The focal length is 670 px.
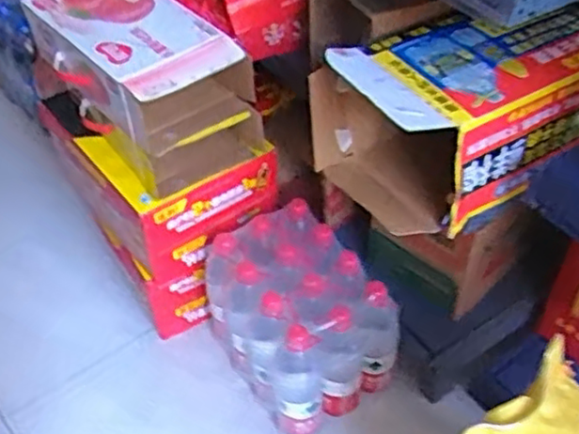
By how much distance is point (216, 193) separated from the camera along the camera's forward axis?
129.7 cm

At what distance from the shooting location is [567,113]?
1005mm

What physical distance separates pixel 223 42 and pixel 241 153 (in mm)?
208

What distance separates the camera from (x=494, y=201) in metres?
1.008

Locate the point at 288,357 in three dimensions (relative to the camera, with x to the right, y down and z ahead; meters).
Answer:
(-0.003, 0.254, 1.204)

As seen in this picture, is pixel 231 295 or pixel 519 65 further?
pixel 231 295

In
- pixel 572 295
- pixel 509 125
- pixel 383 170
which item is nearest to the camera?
pixel 509 125

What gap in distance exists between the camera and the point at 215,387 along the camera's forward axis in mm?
1402

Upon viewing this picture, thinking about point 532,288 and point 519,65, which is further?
point 532,288

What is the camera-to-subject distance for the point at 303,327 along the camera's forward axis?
1121 mm

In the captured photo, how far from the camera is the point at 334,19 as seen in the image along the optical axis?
47.87 inches

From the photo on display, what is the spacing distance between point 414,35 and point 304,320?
1.654 feet

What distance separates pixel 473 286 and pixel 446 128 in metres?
0.492

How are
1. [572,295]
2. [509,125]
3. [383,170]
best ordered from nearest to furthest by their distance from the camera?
[509,125] → [383,170] → [572,295]

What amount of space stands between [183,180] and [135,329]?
45.3 centimetres

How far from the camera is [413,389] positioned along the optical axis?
1337mm

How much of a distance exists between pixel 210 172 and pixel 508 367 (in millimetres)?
709

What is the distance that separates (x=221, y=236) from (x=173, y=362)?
35.7 centimetres

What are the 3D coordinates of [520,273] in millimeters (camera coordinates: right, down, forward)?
(443, 109, 1261)

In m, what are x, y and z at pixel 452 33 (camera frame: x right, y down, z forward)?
(0.246, -0.276, 1.018)

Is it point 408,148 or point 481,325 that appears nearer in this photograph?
point 408,148

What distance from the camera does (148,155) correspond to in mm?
1185

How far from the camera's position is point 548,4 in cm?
85.0
